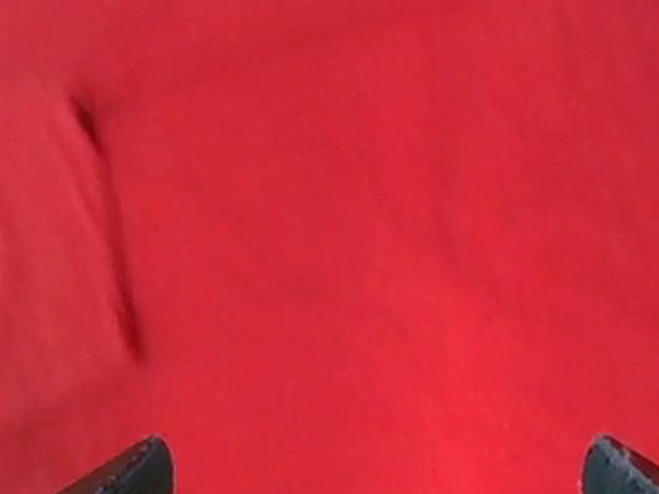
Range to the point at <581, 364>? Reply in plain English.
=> Looks like 0.351 metres.
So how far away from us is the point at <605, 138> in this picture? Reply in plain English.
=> I'd estimate 0.344 metres.
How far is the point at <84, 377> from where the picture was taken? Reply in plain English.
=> About 0.498 metres.
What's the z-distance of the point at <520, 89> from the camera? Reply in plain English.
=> 0.360 metres, roughly.
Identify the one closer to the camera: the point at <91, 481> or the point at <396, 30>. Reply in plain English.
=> Should be the point at <91, 481>.
